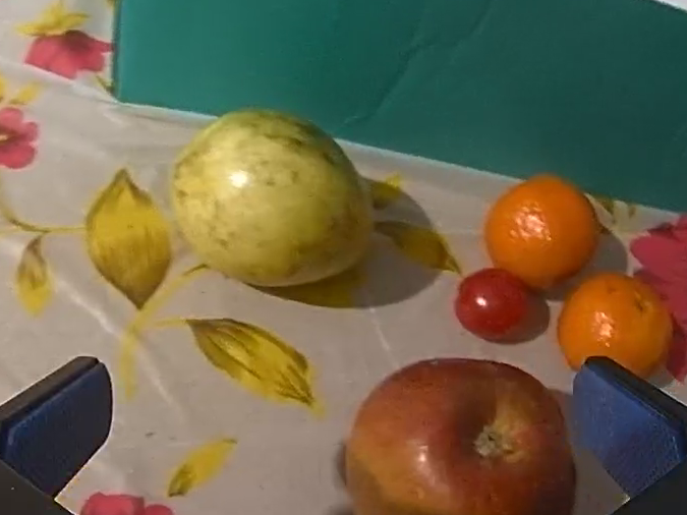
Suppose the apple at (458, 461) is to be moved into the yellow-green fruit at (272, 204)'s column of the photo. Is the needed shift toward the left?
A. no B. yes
B. yes

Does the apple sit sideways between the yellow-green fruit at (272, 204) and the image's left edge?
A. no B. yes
A. no

